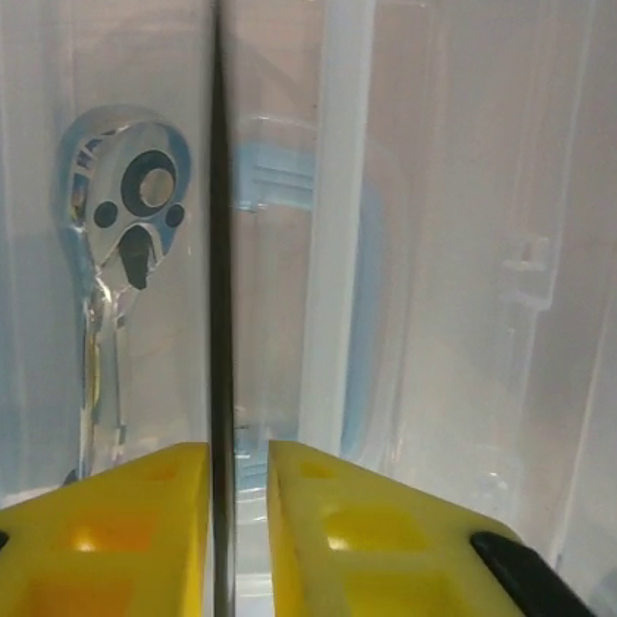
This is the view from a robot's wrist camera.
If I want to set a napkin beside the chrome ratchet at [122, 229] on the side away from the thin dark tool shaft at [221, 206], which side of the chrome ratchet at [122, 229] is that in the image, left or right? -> left
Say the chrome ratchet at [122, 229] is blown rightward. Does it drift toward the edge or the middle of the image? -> the middle
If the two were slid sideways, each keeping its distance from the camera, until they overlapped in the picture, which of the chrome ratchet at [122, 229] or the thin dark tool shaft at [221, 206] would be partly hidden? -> the thin dark tool shaft
